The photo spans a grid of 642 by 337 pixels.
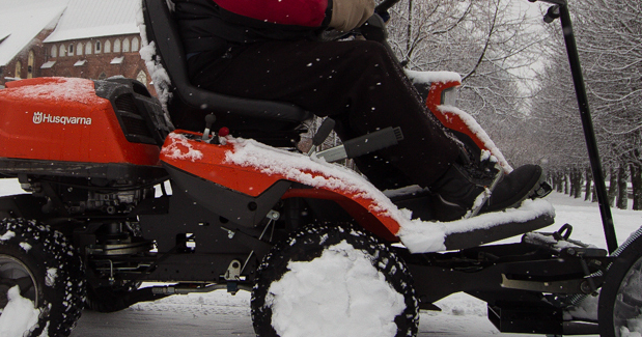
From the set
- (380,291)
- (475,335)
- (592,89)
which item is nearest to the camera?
(380,291)

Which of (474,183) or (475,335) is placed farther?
(475,335)

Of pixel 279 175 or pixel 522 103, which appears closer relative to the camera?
pixel 279 175

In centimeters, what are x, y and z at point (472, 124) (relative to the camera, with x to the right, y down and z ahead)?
(63, -19, 284)

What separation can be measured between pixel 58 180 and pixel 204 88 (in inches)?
31.2

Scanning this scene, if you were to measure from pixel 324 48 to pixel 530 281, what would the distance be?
1120 millimetres

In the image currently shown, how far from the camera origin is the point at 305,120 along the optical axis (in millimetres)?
2499

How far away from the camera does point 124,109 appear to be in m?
2.54

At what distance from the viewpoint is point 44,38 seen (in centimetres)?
4642

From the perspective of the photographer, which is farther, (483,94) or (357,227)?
(483,94)

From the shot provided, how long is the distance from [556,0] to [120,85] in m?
1.67

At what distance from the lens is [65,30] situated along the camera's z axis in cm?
4635

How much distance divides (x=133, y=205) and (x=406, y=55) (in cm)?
1413

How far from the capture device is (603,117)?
1852 centimetres

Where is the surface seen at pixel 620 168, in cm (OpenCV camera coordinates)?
(1029, -4, 2407)

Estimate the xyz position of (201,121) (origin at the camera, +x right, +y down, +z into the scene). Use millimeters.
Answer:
(-501, -195, 2613)

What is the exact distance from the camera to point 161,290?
2759 mm

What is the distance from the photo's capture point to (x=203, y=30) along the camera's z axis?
2429 mm

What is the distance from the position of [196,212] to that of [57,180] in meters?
0.67

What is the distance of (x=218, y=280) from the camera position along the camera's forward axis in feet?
8.22

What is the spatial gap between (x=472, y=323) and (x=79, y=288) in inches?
87.6

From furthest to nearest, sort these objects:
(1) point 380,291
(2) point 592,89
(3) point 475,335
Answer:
1. (2) point 592,89
2. (3) point 475,335
3. (1) point 380,291

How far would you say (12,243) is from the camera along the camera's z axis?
2.41 metres
